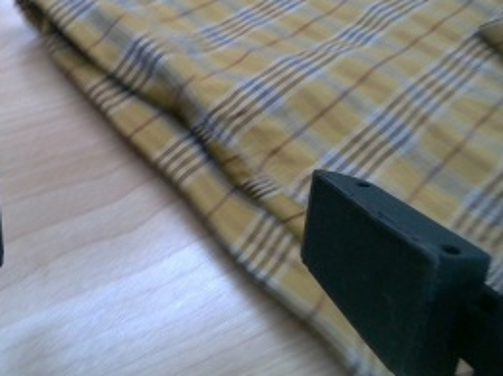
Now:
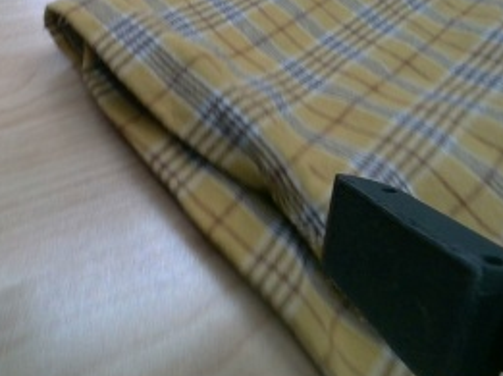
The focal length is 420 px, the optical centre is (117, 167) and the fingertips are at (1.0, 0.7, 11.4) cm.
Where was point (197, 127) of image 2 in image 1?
[122, 63]
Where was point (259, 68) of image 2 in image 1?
[179, 31]
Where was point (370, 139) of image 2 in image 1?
[257, 71]
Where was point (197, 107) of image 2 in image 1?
[121, 49]
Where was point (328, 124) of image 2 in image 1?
[228, 65]
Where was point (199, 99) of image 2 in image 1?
[122, 44]
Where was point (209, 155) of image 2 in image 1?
[132, 84]
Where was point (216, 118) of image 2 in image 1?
[134, 56]
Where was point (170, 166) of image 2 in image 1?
[104, 94]
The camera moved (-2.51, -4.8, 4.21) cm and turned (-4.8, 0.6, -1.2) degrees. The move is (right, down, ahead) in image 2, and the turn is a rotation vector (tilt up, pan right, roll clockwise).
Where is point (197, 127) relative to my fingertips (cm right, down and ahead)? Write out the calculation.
Match in image 1: (122, 63)
Lens distortion: small
With the camera's turn undone = (122, 63) rotated by (4.8, -0.6, 1.2) degrees = (120, 25)
Disparity in y = 25 - 127 = -102 px
Pixels from centre = 25 - 167 = -142 px
Depth = (focal length * move down - pixels from centre * move ahead) / disparity = (420 * (-4.8) - (-142) * 4.21) / (-102) = (-2016 - (-597.82)) / (-102) = -1418.18 / (-102) = 13.9 cm
Right of the camera = (x - centre x) * depth / focal length = (197 - 117) * 13.9 / 420 = 2.6 cm
Down from the camera = (y - centre y) * depth / focal length = (127 - 167) * 13.9 / 420 = -1.3 cm
Offset = (right, down, depth) - fingertips = (2.6, -1.3, 13.9) - (1.0, 0.7, 11.4) = (1.6, -2.0, 2.5) cm
Between the fingers? no
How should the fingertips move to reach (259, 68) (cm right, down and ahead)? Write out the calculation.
Match in image 1: (179, 31)
Lens distortion: small
With the camera's turn undone = (179, 31) rotated by (4.8, -0.6, 1.2) degrees = (180, -7)
Disparity in x = 180 - 259 = -79 px
Pixels from centre = 180 - 117 = 63 px
Depth = (focal length * move right - pixels from centre * move ahead) / disparity = (420 * (-2.51) - 63 * 4.21) / (-79) = (-1054.2 - 265.23) / (-79) = -1319.43 / (-79) = 16.7 cm
Right of the camera = (x - centre x) * depth / focal length = (259 - 117) * 16.7 / 420 = 5.6 cm
Down from the camera = (y - centre y) * depth / focal length = (68 - 167) * 16.7 / 420 = -3.9 cm
Offset = (right, down, depth) - fingertips = (5.6, -3.9, 16.7) - (1.0, 0.7, 11.4) = (4.6, -4.6, 5.3) cm
Between the fingers? no
